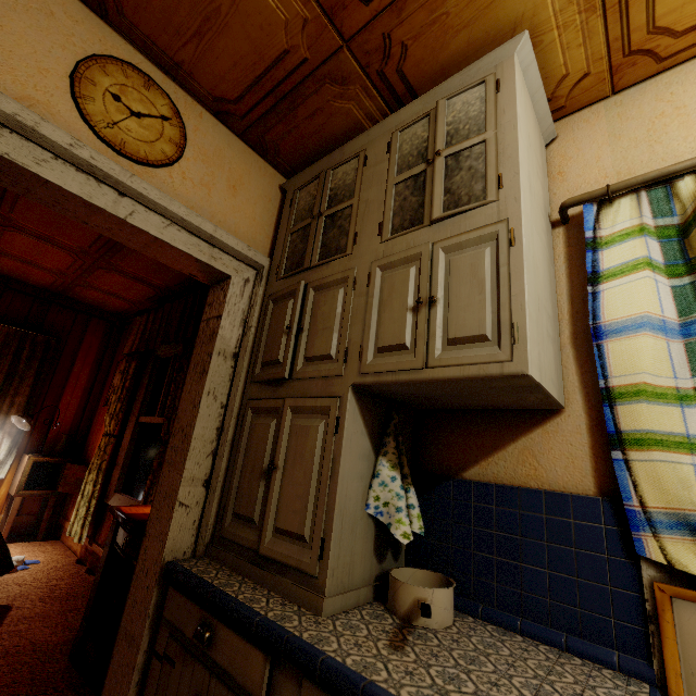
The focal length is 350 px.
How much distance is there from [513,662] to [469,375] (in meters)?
0.78

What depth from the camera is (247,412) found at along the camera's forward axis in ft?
5.41

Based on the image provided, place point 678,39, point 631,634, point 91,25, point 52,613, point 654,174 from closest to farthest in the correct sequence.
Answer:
point 631,634, point 654,174, point 678,39, point 91,25, point 52,613

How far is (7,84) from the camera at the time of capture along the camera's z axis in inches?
47.9

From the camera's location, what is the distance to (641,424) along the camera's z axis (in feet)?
3.48

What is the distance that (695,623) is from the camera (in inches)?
35.4

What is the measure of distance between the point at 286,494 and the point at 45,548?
13.9 ft

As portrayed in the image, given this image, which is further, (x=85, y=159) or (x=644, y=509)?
(x=85, y=159)

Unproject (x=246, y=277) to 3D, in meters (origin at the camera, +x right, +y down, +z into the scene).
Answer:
(-0.55, -0.38, 1.89)

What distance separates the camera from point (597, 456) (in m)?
1.17

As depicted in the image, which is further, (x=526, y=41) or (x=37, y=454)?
(x=37, y=454)

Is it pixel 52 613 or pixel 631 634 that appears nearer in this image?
pixel 631 634

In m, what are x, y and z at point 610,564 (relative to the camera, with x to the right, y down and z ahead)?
(0.79, 0.65, 1.05)

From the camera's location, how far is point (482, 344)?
1.04 metres

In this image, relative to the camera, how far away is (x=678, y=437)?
1.03m

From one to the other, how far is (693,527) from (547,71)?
1.74m

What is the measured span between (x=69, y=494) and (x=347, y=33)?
5.58m

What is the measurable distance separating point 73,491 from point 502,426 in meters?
4.89

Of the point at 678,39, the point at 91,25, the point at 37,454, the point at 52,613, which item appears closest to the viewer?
the point at 678,39

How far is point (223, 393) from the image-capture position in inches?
67.4

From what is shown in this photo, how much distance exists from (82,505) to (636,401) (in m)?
4.68

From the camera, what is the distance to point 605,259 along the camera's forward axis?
1279 millimetres

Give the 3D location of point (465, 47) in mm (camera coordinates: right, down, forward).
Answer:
(481, -1227, 1420)
